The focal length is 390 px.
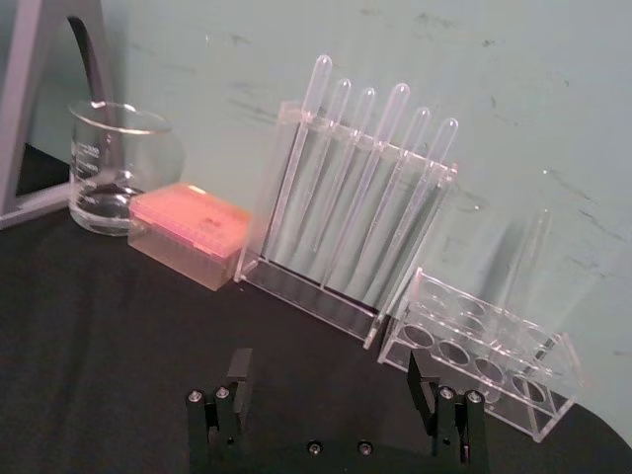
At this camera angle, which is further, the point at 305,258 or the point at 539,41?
the point at 305,258

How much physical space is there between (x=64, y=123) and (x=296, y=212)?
0.332m

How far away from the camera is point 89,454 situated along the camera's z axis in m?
0.220

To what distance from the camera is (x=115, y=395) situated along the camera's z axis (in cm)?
25.5

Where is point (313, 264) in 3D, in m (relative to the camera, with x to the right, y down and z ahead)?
(0.000, 0.031, 0.443)

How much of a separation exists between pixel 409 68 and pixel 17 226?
39.5 cm

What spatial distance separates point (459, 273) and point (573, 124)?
16.4 centimetres

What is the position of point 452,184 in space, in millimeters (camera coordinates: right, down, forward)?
(131, -50, 365)

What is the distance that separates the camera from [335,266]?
0.434 m

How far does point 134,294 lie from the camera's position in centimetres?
34.2

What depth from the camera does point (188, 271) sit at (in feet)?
1.253

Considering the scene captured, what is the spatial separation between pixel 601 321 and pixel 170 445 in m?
0.390

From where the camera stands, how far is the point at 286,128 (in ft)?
1.273

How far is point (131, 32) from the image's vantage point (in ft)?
1.381

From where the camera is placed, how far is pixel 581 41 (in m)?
0.295

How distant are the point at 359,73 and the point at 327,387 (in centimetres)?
27.9

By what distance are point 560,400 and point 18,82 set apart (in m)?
0.560

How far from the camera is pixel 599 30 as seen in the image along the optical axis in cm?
29.0

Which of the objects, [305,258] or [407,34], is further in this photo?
[305,258]

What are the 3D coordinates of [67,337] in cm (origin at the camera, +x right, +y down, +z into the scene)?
(-18.0, 7.3, 28.2)

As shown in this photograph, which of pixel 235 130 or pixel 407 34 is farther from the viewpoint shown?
pixel 235 130
